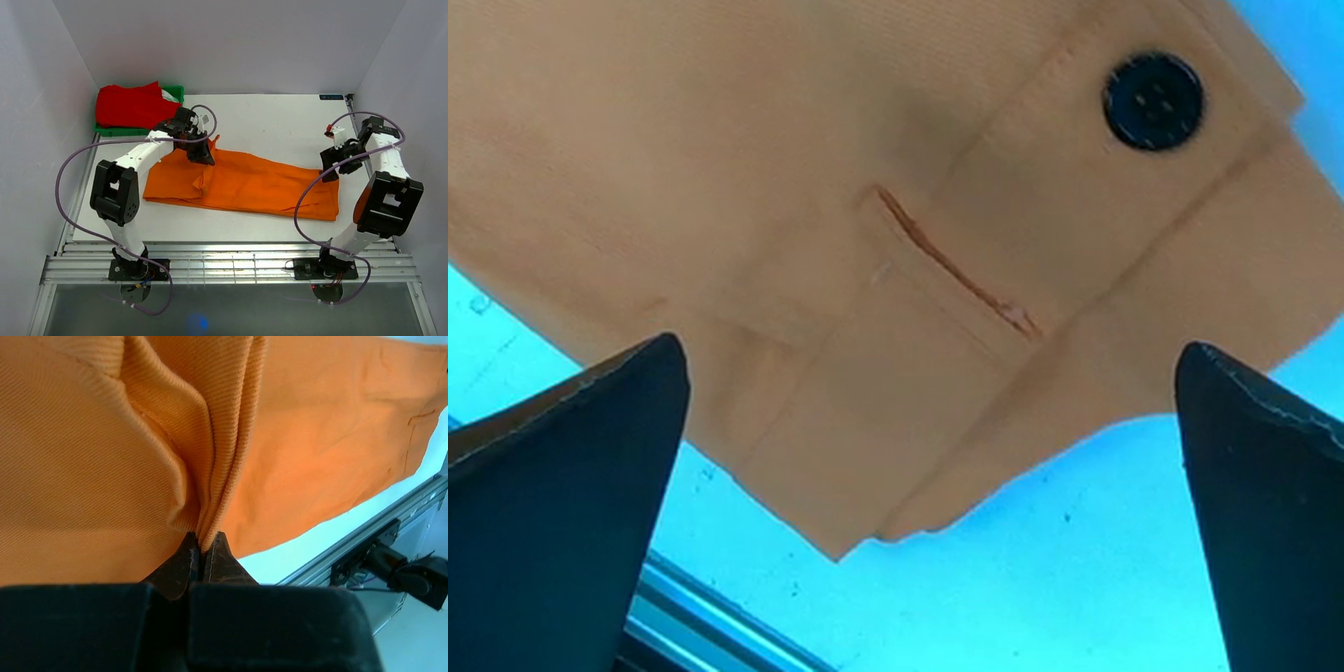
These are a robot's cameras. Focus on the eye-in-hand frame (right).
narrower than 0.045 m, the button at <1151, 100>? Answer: yes
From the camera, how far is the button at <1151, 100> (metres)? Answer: Looks like 0.178 m.
